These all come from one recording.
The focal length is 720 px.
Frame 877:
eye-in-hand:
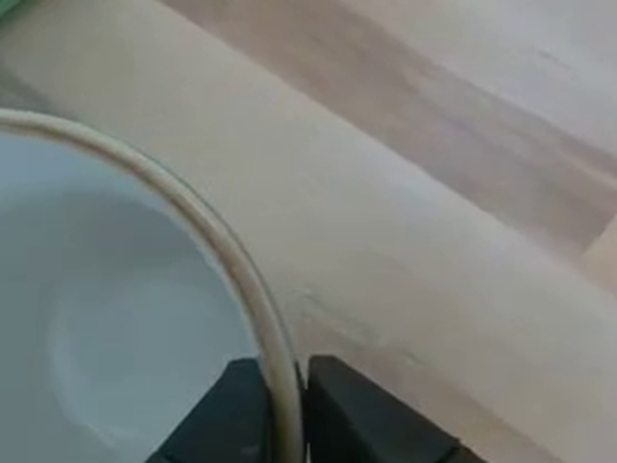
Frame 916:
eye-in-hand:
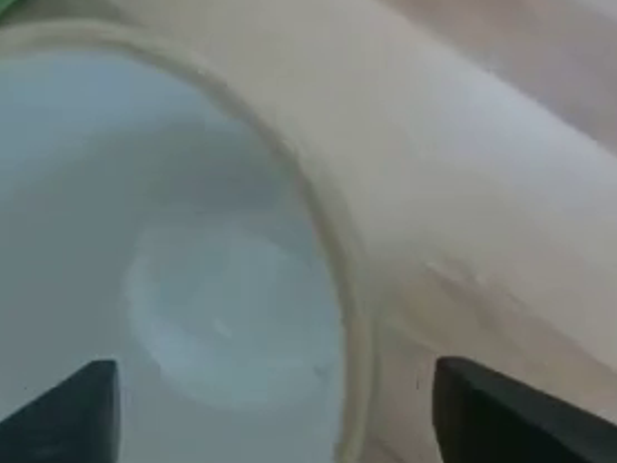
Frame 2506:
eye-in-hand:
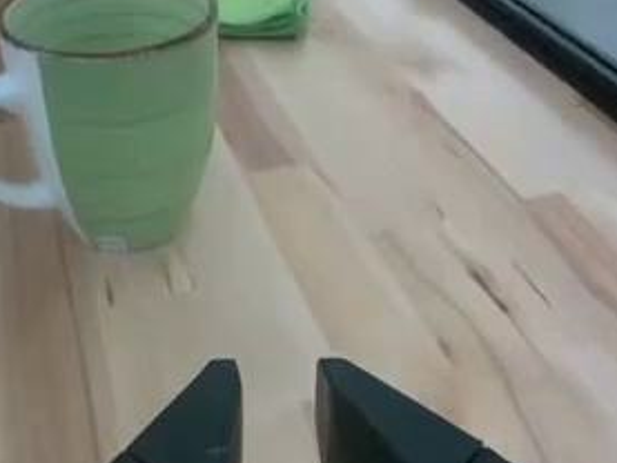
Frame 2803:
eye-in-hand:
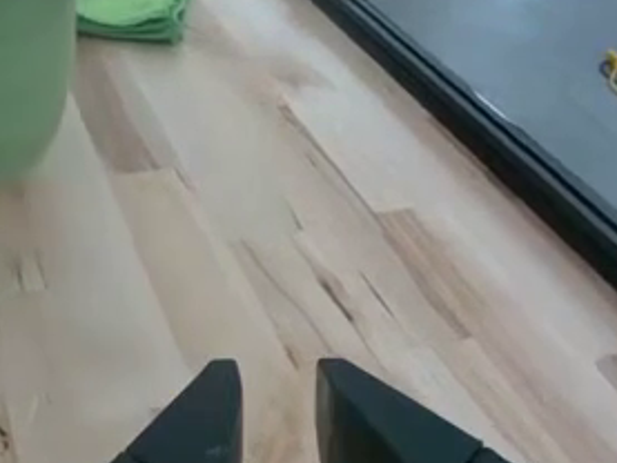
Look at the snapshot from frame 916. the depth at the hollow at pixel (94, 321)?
Roughly 0.203 metres.
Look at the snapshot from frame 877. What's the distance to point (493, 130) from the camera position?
Roughly 0.206 metres.
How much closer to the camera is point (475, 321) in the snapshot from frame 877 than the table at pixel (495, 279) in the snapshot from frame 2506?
0.133 metres.
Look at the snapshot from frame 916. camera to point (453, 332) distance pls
Roughly 0.206 metres.
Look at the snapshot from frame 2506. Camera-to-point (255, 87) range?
Roughly 0.457 metres.
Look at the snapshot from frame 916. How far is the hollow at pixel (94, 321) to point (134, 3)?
Roughly 0.099 metres.
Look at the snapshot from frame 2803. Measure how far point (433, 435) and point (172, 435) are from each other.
Roughly 0.028 metres.
